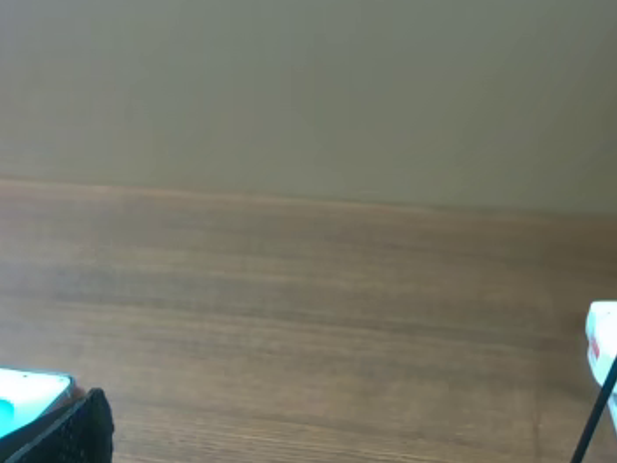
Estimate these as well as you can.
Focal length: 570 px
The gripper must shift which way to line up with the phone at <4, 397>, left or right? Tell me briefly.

Left for the phone at <4, 397>.

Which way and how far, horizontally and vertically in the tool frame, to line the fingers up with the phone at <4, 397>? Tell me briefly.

Go 23.4 centimetres left and 16.9 centimetres down.

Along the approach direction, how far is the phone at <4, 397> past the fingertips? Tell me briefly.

Around 19.3 centimetres forward.

